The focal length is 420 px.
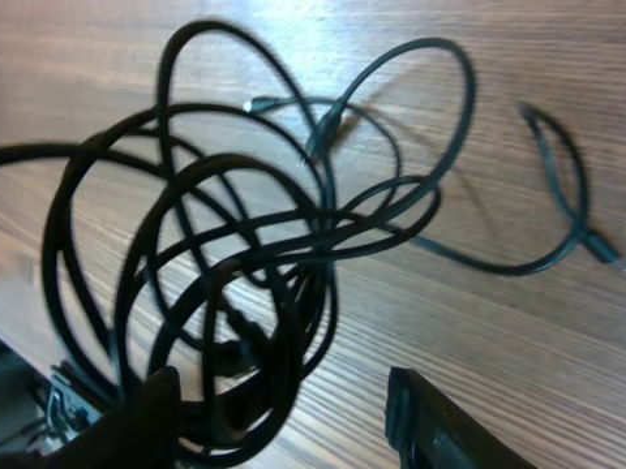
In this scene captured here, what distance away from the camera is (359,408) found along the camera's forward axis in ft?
0.992

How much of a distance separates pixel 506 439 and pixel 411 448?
0.678ft

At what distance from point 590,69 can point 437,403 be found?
188 mm

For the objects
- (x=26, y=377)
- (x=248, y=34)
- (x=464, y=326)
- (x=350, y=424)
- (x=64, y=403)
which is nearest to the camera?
(x=464, y=326)

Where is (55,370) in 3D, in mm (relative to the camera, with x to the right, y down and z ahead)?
(-329, 174, 519)

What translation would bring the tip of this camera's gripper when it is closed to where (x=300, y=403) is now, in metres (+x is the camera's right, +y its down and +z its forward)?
(-0.005, 0.098, 0.236)

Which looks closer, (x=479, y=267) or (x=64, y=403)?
(x=479, y=267)

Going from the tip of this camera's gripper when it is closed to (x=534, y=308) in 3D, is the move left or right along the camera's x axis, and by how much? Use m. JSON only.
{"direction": "right", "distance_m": 0.122}

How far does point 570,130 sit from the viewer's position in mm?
204

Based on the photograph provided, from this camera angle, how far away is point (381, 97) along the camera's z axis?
24.6 cm

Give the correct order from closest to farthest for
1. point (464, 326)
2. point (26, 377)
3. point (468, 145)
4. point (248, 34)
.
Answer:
point (468, 145) → point (464, 326) → point (248, 34) → point (26, 377)

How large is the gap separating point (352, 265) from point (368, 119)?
0.303 feet

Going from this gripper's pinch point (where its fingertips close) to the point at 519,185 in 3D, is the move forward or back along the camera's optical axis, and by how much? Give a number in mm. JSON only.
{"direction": "forward", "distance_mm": 125}

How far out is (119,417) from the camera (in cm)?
6.6

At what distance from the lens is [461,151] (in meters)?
0.230

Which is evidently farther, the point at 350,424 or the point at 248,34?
the point at 350,424

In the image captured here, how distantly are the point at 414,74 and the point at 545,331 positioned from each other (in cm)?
15.4

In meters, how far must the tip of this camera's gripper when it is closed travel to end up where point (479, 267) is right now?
0.174

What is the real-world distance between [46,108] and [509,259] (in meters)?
0.462

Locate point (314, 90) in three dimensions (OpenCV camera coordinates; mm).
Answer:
(1, -91, 267)

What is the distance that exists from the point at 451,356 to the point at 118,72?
0.349 metres

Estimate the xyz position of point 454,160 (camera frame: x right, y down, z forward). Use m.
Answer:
(0.075, -0.039, 0.229)

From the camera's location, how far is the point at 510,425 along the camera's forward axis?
0.816ft

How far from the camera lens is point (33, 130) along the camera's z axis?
456 millimetres

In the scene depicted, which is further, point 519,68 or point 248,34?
point 248,34

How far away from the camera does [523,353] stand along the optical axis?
236 millimetres

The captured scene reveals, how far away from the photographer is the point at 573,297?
0.218 meters
